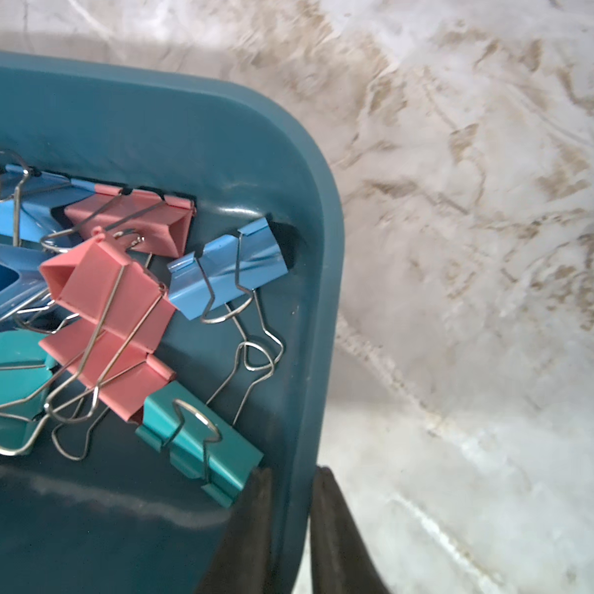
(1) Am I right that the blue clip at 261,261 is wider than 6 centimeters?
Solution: Nope.
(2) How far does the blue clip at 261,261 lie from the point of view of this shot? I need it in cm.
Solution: Approximately 14.3 centimeters.
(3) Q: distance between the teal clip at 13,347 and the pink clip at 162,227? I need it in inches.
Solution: Approximately 3.2 inches.
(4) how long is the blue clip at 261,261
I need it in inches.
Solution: Approximately 2.0 inches.
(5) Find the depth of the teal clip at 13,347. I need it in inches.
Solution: Approximately 5.7 inches.
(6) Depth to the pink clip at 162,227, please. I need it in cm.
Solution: Approximately 14.5 centimeters.
